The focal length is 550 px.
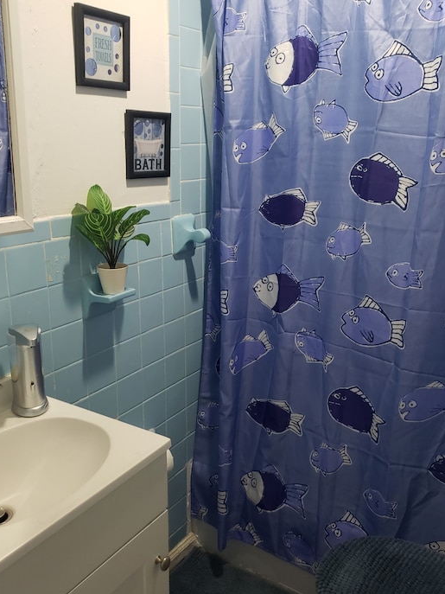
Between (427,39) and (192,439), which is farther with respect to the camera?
(192,439)

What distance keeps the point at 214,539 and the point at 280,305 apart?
3.26 feet

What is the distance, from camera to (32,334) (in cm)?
124

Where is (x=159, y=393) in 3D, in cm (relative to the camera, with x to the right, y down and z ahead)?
(-21, 32, 183)

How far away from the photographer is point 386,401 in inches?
64.7

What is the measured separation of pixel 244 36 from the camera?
162cm

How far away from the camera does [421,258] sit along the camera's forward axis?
1499 millimetres

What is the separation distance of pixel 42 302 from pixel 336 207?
86 cm

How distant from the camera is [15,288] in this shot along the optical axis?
1281 mm

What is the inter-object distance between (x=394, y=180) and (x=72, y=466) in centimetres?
110

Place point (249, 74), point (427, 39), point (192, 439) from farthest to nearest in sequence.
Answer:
point (192, 439)
point (249, 74)
point (427, 39)

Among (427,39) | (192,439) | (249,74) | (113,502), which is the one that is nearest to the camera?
(113,502)

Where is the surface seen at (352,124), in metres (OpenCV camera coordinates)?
(0.36, -0.48, 1.53)

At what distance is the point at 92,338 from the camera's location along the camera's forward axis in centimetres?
152

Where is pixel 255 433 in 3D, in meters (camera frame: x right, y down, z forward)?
(0.11, 0.47, 1.91)

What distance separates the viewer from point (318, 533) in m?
1.86

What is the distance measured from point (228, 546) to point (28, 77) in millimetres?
1737

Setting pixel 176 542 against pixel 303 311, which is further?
pixel 176 542

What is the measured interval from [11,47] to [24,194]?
11.4 inches

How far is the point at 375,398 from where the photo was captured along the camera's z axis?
1670 millimetres

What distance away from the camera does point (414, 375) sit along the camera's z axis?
5.17 feet

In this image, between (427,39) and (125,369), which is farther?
(125,369)

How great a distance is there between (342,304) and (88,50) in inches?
39.0
